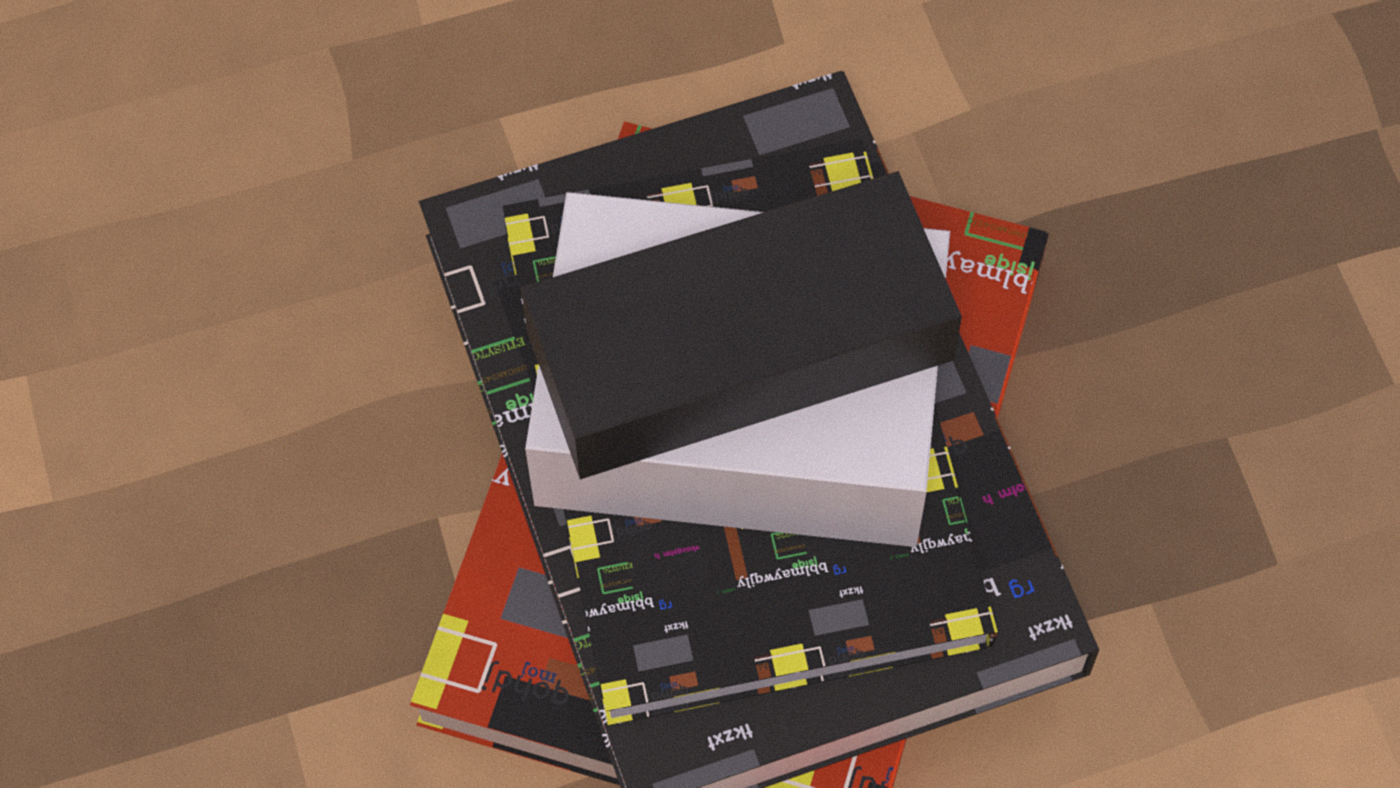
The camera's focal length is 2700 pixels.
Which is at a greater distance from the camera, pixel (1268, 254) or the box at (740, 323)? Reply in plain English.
I think pixel (1268, 254).

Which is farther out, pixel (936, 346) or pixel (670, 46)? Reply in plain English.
Farther: pixel (670, 46)

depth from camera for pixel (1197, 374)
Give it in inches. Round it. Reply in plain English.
It's about 40 inches away.

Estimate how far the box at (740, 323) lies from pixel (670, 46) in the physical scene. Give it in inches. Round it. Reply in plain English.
Close to 10 inches.

